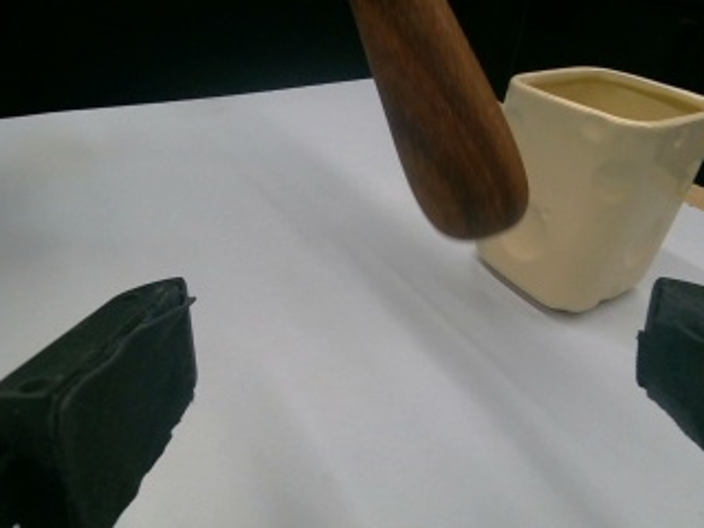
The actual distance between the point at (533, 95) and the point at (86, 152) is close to 0.34 metres.
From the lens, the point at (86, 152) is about 0.39 metres away.
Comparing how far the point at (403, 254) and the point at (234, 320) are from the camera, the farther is the point at (403, 254).
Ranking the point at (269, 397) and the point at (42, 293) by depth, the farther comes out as the point at (42, 293).
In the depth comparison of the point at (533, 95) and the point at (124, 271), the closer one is the point at (533, 95).
